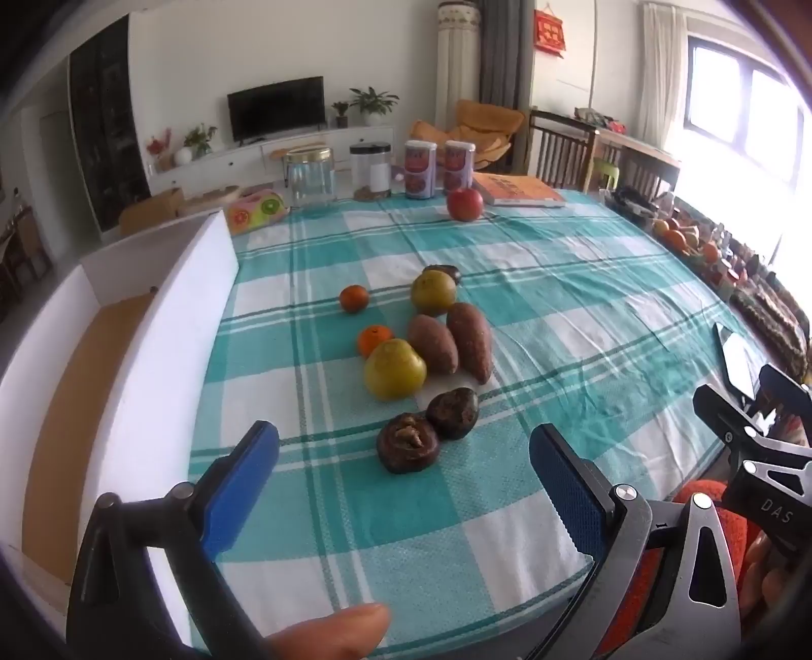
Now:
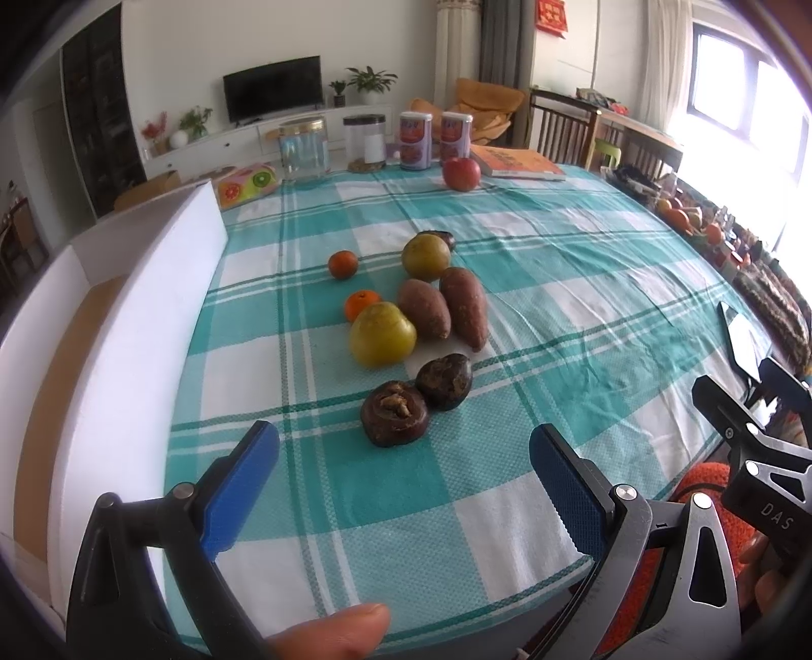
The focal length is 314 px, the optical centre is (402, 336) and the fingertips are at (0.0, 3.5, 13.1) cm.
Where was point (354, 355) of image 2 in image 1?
[368, 388]
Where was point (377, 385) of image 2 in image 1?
[391, 417]
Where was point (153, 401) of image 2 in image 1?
[173, 426]
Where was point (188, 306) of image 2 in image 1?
[204, 334]
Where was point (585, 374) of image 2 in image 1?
[583, 402]
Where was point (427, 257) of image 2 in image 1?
[435, 293]
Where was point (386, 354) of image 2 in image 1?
[399, 388]
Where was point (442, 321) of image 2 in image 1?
[451, 356]
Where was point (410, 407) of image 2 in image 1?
[422, 437]
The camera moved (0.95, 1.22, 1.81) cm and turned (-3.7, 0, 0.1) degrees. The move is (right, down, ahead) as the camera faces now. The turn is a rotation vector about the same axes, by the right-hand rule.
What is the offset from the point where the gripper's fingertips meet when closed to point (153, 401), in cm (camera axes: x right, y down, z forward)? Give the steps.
Match in image 1: (173, 426)
Lens distortion: too large to triangulate
Estimated depth ≈ 18.5 cm
Right of the camera ≈ -19.5 cm
Down from the camera ≈ 5.1 cm
Offset = (right, down, depth) − fingertips = (-19.5, 5.1, 18.5) − (0.0, 3.5, 13.1) = (-19.5, 1.6, 5.4) cm
Between the fingers? no
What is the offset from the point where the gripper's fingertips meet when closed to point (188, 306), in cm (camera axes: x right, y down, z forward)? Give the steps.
Match in image 1: (204, 334)
Lens distortion: too large to triangulate
Estimated depth ≈ 26.7 cm
Right of the camera ≈ -21.9 cm
Down from the camera ≈ -3.0 cm
Offset = (right, down, depth) − fingertips = (-21.9, -3.0, 26.7) − (0.0, 3.5, 13.1) = (-21.9, -6.5, 13.6) cm
Between the fingers? no
